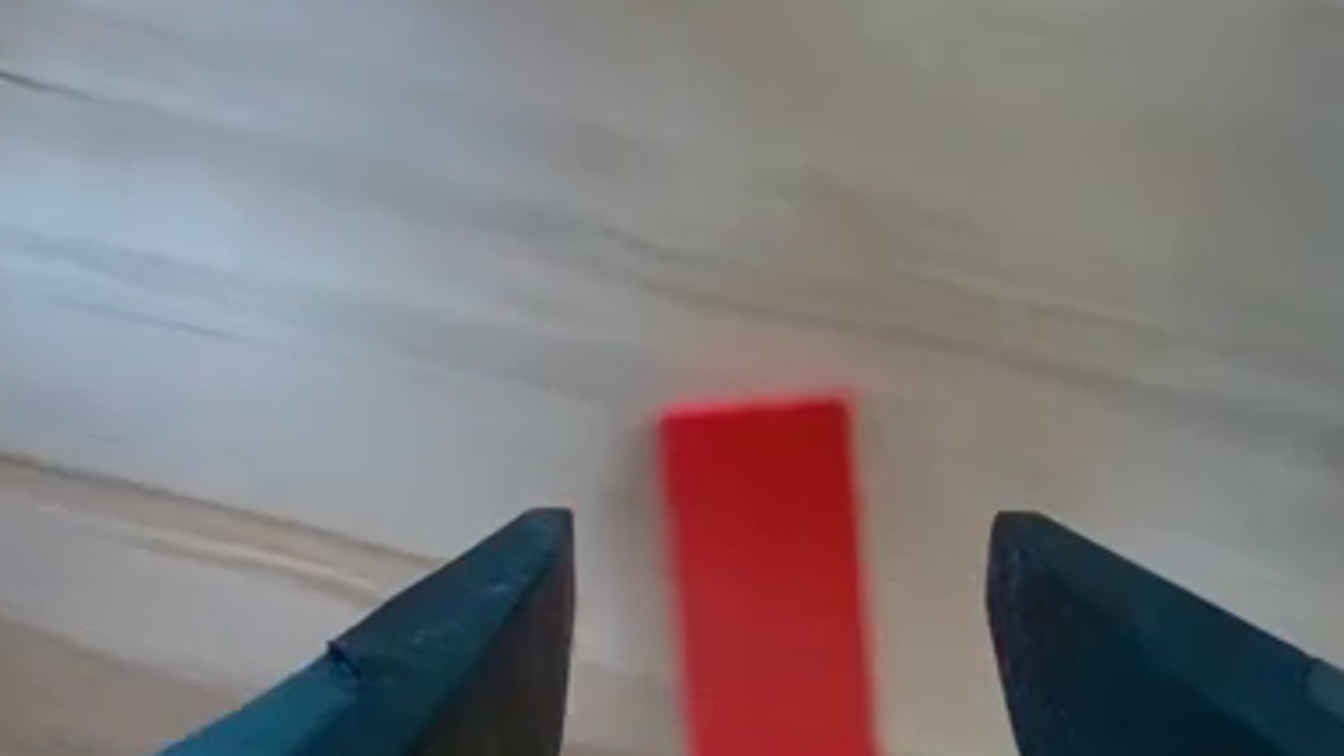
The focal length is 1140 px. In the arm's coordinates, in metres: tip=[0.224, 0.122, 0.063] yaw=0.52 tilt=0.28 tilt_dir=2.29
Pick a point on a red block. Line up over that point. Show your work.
Red block: at (754, 460)
Where the gripper would land: (787, 453)
Gap right in the image ~ -0.005 m
Gap up in the image ~ -0.001 m
Image right, in the arm's axes = (cos(yaw), sin(yaw)) = (cos(0.52), sin(0.52)) = (0.868, 0.497)
Image up, in the arm's axes = (-sin(yaw), cos(yaw)) = (-0.497, 0.868)
Move = gap right * image right + gap up * image up = -0.005 * (0.868, 0.497) + (-0.001) * (-0.497, 0.868) = (-0.004, -0.003) m
Target = tip + move = (0.224, 0.122) + (-0.004, -0.003) = (0.220, 0.119) m
Distance to move = sqrt((-0.004)**2 + (-0.003)**2) = 0.005 m
Lined up already (within 0.02 m)? 0.005 < 0.02, so yes
